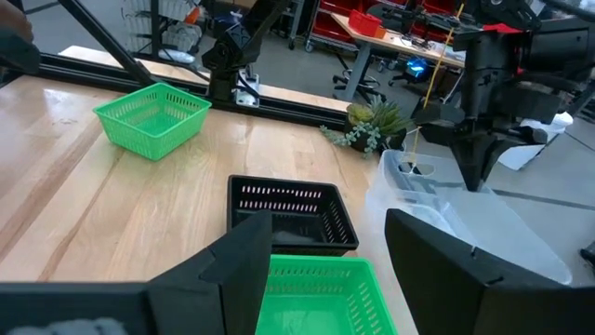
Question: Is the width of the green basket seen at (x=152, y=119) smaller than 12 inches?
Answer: Yep

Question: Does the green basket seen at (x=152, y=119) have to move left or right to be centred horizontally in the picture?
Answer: right

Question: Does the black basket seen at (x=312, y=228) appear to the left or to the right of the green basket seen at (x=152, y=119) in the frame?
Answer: right

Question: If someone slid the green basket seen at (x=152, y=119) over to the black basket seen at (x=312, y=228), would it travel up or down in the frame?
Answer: down

